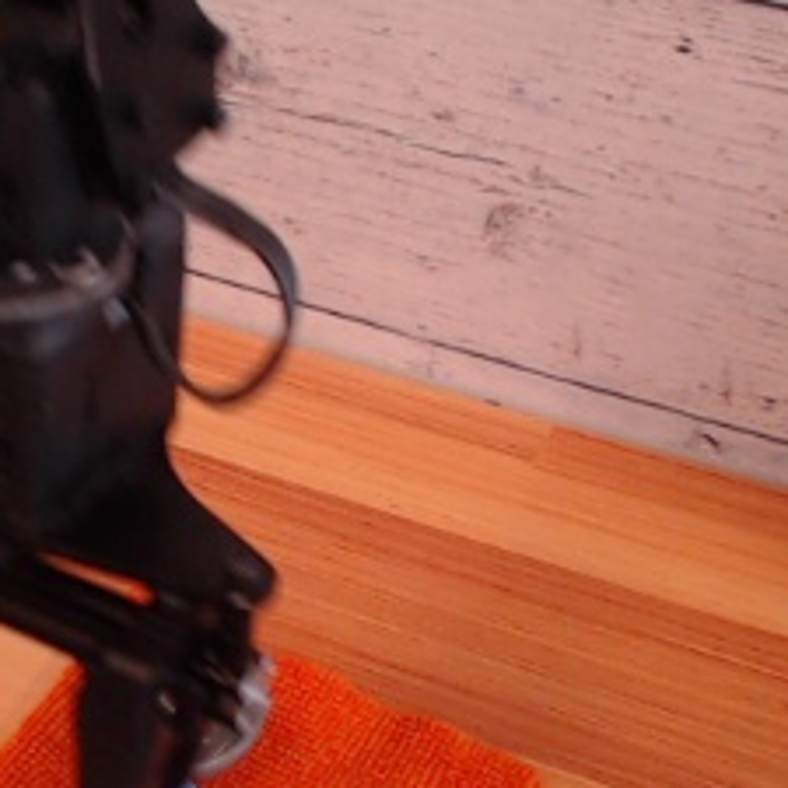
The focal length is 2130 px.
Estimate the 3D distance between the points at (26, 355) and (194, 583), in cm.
4.5
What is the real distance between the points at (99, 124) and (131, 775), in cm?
11.2
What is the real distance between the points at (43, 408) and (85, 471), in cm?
2.2
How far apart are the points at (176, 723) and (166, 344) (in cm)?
6.4
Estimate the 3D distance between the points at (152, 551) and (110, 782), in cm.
4.5
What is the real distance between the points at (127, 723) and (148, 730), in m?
0.004
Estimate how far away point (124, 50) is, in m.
0.296
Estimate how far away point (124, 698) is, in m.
0.349
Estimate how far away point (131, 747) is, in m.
0.355
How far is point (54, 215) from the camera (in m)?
0.311
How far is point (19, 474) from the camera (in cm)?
33.9
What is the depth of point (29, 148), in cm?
30.2
